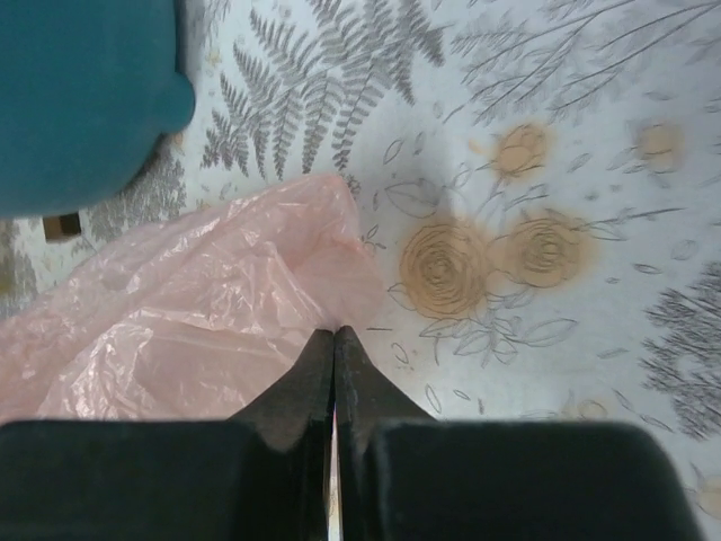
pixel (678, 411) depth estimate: 167 mm
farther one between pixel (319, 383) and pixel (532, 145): Pixel (532, 145)
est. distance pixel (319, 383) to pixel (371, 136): 153 mm
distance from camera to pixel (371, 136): 224 mm
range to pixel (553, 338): 187 mm
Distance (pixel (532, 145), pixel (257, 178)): 144 mm
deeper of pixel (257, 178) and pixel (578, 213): Pixel (257, 178)
